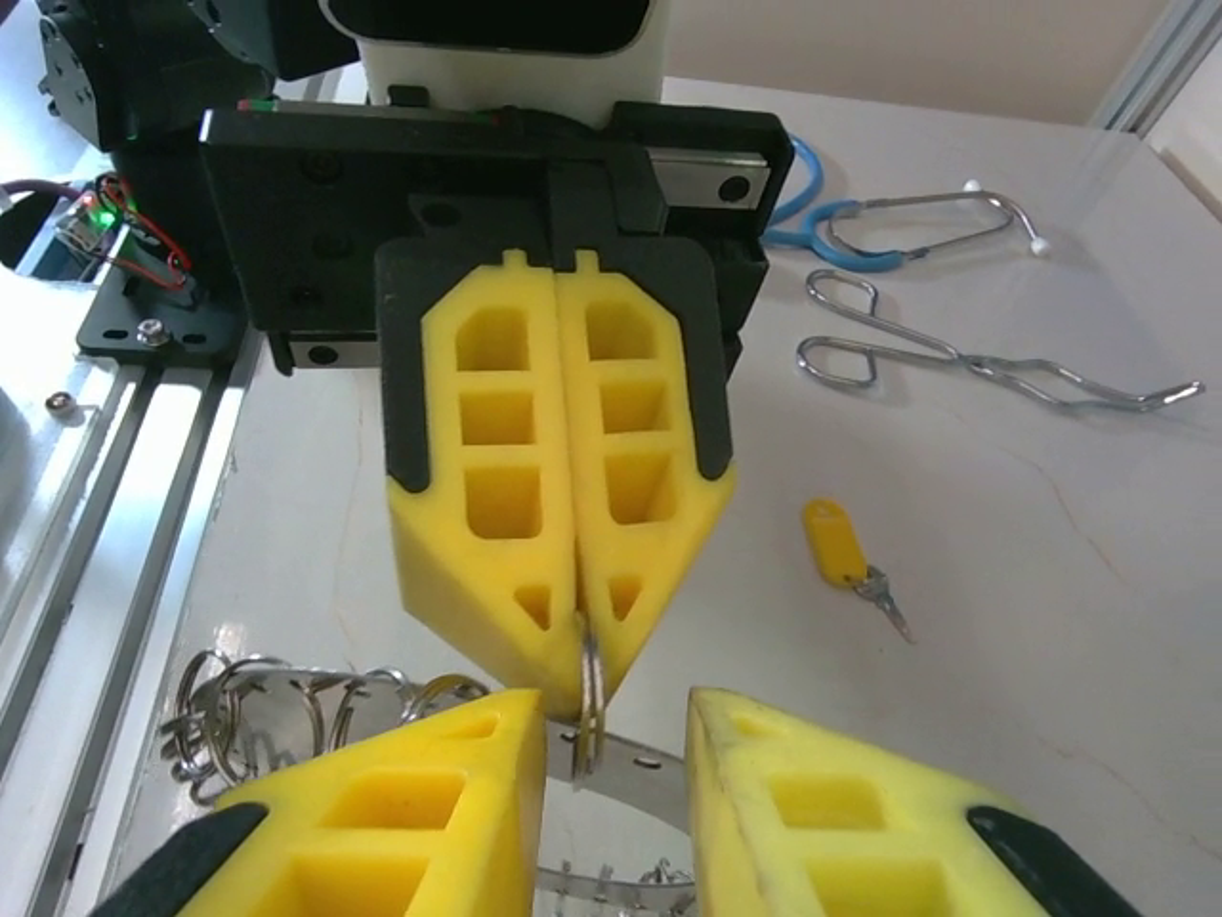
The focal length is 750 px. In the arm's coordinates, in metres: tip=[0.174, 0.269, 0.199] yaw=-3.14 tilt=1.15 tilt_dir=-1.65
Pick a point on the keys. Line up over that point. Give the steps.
Keys: at (841, 547)
Where the gripper would land: (612, 738)
Error right in the picture: about 0.136 m
Error up in the picture: about 0.151 m
Picture right, in the arm's axes = (cos(yaw), sin(yaw)) = (cos(-3.14), sin(-3.14)) = (-1.000, -0.002)
Picture up, in the arm's axes = (-sin(yaw), cos(yaw)) = (0.002, -1.000)
Move = error right * picture right + error up * picture up = 0.136 * (-1.000, -0.002) + 0.151 * (0.002, -1.000) = (-0.136, -0.151) m
New position = tip + move = (0.174, 0.269) + (-0.136, -0.151) = (0.038, 0.118) m
Distance to move = sqrt((-0.136)^2 + (-0.151)^2) = 0.203 m
Lined up already (within 0.02 m)? 0.203 >= 0.02, so no
